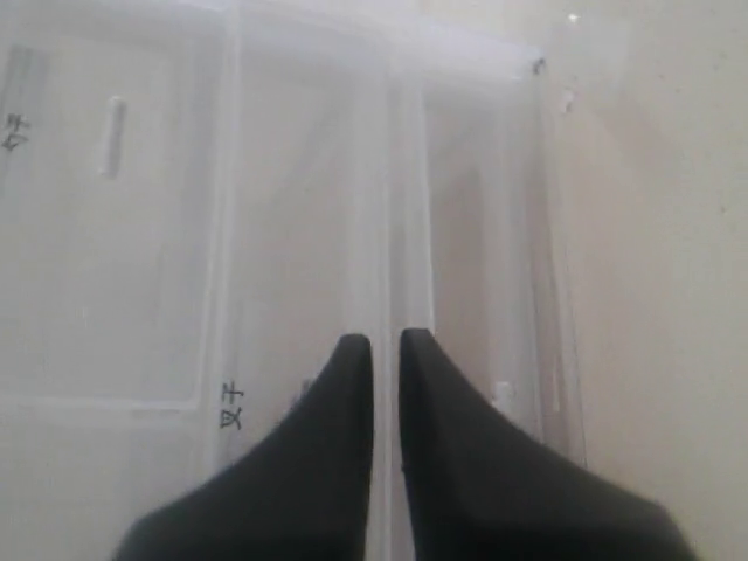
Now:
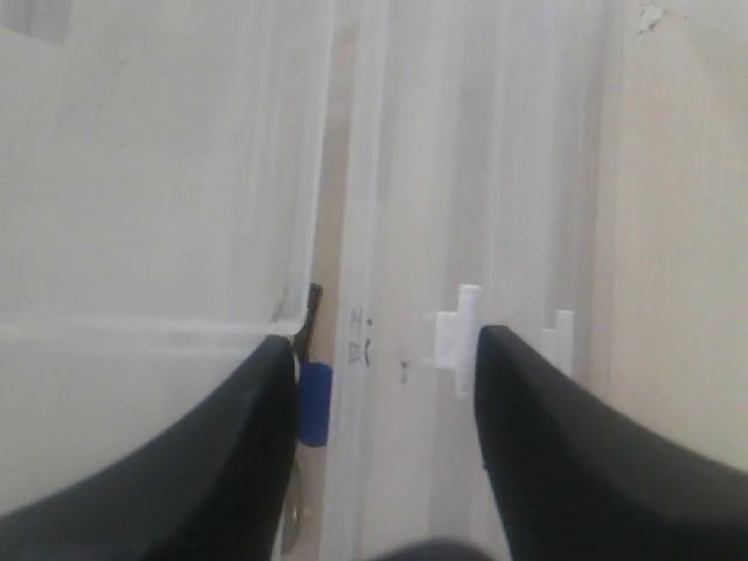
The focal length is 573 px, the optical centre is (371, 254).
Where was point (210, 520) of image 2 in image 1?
on the gripper
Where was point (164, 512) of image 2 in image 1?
on the gripper
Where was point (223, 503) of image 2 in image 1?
on the gripper
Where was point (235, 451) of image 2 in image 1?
on the gripper
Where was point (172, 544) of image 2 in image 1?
on the gripper
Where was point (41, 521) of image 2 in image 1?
on the gripper
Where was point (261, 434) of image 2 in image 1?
on the gripper
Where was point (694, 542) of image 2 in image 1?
on the gripper
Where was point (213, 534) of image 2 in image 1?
on the gripper
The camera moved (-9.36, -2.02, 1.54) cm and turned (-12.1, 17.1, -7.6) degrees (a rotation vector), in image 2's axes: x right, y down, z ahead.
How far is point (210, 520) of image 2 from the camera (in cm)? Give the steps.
Same point in image 1: it moves with the camera, so can't triangulate
Depth by eye ≈ 6.2 cm
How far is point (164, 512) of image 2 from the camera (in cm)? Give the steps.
Same point in image 1: it moves with the camera, so can't triangulate
Depth by eye ≈ 5.8 cm
